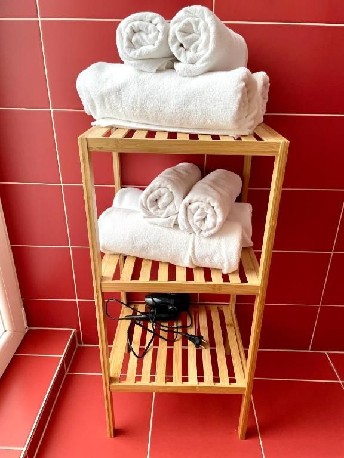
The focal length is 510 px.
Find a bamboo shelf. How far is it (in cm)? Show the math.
Pixel: (176, 278)
Edges: (181, 390), (183, 133)
Apparent size = sqrt((183 - 181)^2 + (390 - 133)^2) = 257 px
Real size: about 56.3 cm
Depth = focal length * real size / apparent size = 510 * 56.3 / 257 = 111.7 cm
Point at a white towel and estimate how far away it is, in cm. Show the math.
Pixel: (171, 99)
Edges: (78, 90), (261, 107)
Apparent size = sqrt((261 - 78)^2 + (107 - 90)^2) = 184 px
Real size: about 33.9 cm
Depth = focal length * real size / apparent size = 510 * 33.9 / 184 = 94.0 cm
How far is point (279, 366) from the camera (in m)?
1.443
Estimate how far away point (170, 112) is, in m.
0.942
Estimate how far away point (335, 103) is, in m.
1.176
